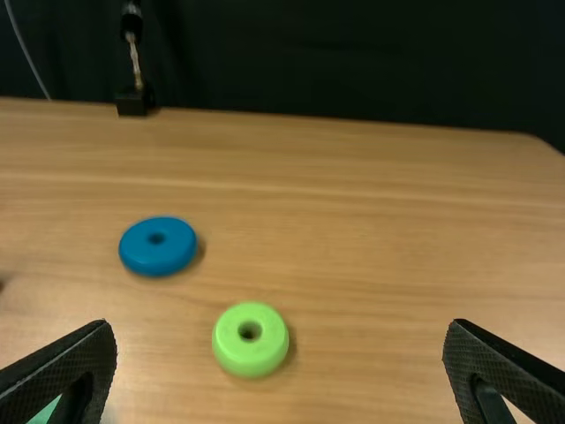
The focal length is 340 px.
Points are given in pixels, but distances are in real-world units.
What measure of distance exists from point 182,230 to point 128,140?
0.254 m

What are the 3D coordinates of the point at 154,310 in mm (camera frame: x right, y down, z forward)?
(-96, 76, 269)

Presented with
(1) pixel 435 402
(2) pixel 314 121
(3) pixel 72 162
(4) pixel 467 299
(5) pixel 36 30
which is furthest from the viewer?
(5) pixel 36 30

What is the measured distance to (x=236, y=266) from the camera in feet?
1.026

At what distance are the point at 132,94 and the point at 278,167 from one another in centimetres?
28.9

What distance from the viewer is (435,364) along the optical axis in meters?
0.248

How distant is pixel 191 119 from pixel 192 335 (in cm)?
40.7

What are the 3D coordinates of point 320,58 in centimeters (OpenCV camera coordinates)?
(8.2, -29.3, 64.5)

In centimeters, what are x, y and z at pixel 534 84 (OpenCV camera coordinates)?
(48.6, -24.4, 63.8)

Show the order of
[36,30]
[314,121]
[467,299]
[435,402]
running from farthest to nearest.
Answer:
[36,30] > [314,121] > [467,299] > [435,402]

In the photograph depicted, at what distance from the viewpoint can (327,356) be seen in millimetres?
248

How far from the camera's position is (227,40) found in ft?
2.088

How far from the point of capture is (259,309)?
0.826 feet

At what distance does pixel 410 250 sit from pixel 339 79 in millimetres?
435

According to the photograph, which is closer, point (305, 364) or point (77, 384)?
point (77, 384)

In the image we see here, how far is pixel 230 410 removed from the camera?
21.4 cm

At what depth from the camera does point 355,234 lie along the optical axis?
36.0cm

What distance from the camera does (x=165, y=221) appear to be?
0.325 meters

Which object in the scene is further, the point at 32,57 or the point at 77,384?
the point at 32,57

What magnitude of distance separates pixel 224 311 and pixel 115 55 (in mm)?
610

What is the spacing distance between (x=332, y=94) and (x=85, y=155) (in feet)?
1.505

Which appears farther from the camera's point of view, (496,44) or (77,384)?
(496,44)

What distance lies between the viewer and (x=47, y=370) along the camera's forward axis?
0.069 meters
